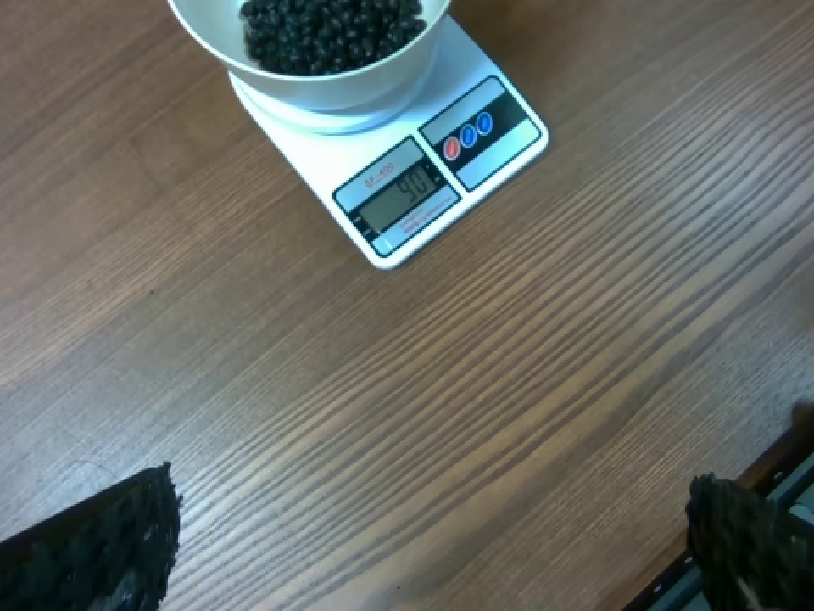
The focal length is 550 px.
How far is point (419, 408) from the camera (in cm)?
35.9
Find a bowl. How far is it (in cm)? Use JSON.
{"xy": [333, 92], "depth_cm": 30.1}
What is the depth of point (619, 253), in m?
0.38
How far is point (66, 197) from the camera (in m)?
0.38
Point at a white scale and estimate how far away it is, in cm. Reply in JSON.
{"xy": [401, 175], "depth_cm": 36.3}
